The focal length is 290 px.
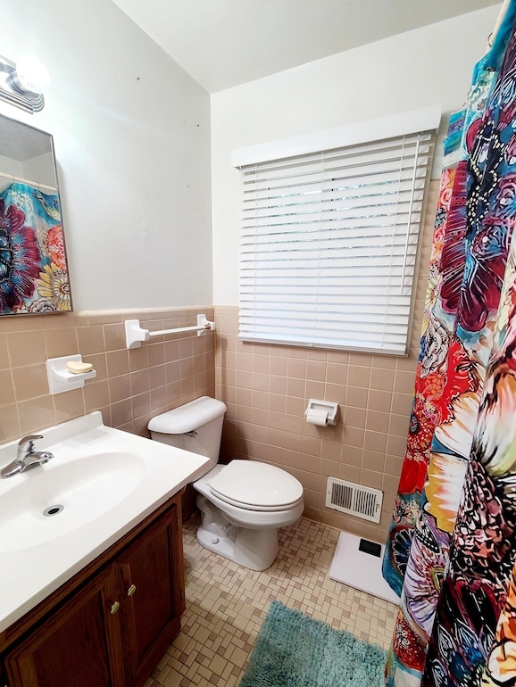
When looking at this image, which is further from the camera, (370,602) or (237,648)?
(370,602)

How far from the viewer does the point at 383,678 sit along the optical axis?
38.5 inches

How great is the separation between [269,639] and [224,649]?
0.18 meters

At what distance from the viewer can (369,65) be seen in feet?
4.39

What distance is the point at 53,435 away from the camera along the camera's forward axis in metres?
1.00

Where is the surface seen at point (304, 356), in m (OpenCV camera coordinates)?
(0.26, 0.08, 1.60)

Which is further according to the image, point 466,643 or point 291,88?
point 291,88

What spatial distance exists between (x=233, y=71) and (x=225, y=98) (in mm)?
143

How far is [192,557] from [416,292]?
5.72 ft

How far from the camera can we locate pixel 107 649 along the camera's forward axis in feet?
2.45

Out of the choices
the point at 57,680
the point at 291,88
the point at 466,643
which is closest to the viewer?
the point at 466,643

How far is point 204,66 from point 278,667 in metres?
2.59

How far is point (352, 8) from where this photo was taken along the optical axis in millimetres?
1186

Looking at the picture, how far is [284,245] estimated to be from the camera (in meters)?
1.57

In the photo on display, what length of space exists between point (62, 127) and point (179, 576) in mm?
1619

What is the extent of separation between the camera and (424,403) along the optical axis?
1.05 m

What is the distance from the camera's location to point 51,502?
873 mm

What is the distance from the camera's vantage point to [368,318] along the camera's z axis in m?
1.43

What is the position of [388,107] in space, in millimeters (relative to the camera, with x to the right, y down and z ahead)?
(574, -1029, 1319)

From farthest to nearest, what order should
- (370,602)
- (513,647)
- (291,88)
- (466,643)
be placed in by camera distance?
(291,88), (370,602), (466,643), (513,647)

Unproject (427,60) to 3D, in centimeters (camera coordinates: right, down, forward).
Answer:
(70, -117, 125)

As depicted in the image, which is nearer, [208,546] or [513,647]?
[513,647]

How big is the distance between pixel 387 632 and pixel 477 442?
1.29 meters
